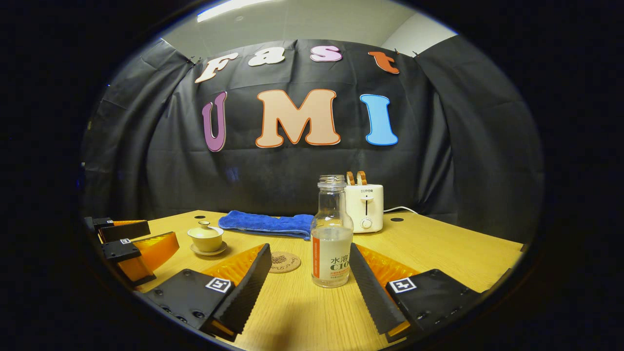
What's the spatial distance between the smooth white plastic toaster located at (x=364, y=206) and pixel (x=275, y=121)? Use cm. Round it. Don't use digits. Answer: fifty-three centimetres
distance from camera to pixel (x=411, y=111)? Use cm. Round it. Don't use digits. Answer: fifty-six centimetres
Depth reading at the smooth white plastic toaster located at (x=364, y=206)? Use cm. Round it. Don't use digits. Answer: forty-three centimetres
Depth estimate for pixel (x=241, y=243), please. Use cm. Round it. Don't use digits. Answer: thirty-seven centimetres
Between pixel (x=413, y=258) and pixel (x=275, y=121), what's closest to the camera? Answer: pixel (x=413, y=258)
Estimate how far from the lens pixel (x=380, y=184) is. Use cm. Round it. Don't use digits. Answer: sixty-four centimetres
